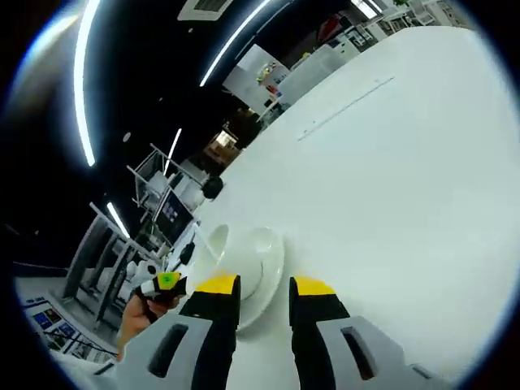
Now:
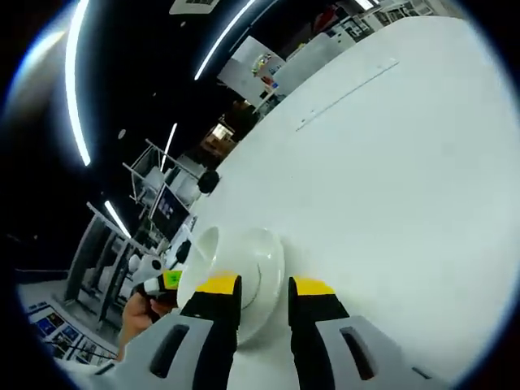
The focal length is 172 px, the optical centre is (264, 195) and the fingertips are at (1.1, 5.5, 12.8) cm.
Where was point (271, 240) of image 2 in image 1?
[274, 241]
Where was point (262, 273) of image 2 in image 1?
[264, 271]
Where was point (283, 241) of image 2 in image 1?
[285, 243]
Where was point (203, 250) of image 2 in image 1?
[212, 247]
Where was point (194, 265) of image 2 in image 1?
[203, 262]
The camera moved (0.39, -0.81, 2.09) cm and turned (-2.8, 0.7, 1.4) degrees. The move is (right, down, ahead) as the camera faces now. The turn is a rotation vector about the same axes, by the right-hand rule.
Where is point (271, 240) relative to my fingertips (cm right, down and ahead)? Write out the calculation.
Same point in image 1: (274, 241)
Lens distortion: small
Corrected for the turn = (274, 241) rotated by (2.8, -0.7, -1.4) degrees = (273, 232)
Shift in y = 232 − 240 = -8 px, too small to triangulate
Depth ≈ 17.7 cm
Right of the camera = (x − centre x) × depth ÷ focal length = (271 − 264) × 17.7 ÷ 172 = 0.7 cm
Down from the camera = (y − centre y) × depth ÷ focal length = (240 − 195) × 17.7 ÷ 172 = 4.6 cm
From the fingertips = (right, down, depth) − fingertips = (0.7, 4.6, 17.7) − (1.1, 5.5, 12.8) = (-0.4, -0.9, 4.9) cm
Between the fingers? no
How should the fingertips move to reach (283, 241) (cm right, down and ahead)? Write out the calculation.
Same point in image 1: (285, 243)
Lens distortion: small
Corrected for the turn = (285, 243) rotated by (2.8, -0.7, -1.4) degrees = (284, 234)
Shift in y = 234 − 241 = -7 px, too small to triangulate
Depth ≈ 19.0 cm
Right of the camera ≈ 2.2 cm
Down from the camera ≈ 5.2 cm
From the fingertips = (right, down, depth) − fingertips = (2.2, 5.2, 19.0) − (1.1, 5.5, 12.8) = (1.1, -0.3, 6.2) cm
Between the fingers? no
